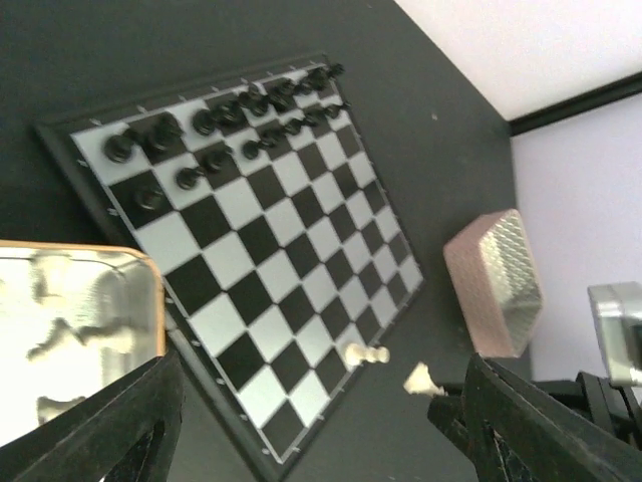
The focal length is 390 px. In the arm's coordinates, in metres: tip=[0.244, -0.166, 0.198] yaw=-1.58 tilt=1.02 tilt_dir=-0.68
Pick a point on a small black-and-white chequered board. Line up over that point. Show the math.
Small black-and-white chequered board: pixel (284, 258)
Going straight down, the gripper lands at: (95, 364)
Offset right in the picture ~ 0.123 m
Offset up in the picture ~ 0.082 m
Picture right, in the arm's axes = (cos(yaw), sin(yaw)) = (cos(-1.58), sin(-1.58)) = (-0.009, -1.000)
Picture up, in the arm's axes = (-sin(yaw), cos(yaw)) = (1.000, -0.009)
Move = offset right * picture right + offset up * picture up = 0.123 * (-0.009, -1.000) + 0.082 * (1.000, -0.009) = (0.081, -0.124) m
New position = tip + move = (0.244, -0.166) + (0.081, -0.124) = (0.325, -0.290) m
Length of the move = sqrt(0.081**2 + (-0.124)**2) = 0.148 m
Lined up to begin with (within 0.02 m)? 0.148 >= 0.02, so no
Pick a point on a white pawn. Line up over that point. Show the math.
White pawn: pixel (355, 353)
Going straight down, the gripper lands at: (95, 364)
Offset right in the picture ~ 0.201 m
Offset up in the picture ~ 0.009 m
Picture right, in the arm's axes = (cos(yaw), sin(yaw)) = (cos(-1.58), sin(-1.58)) = (-0.009, -1.000)
Picture up, in the arm's axes = (-sin(yaw), cos(yaw)) = (1.000, -0.009)
Move = offset right * picture right + offset up * picture up = 0.201 * (-0.009, -1.000) + 0.009 * (1.000, -0.009) = (0.007, -0.201) m
New position = tip + move = (0.244, -0.166) + (0.007, -0.201) = (0.251, -0.367) m
Length of the move = sqrt(0.007**2 + (-0.201)**2) = 0.201 m
Lined up to begin with (within 0.02 m)? 0.201 >= 0.02, so no
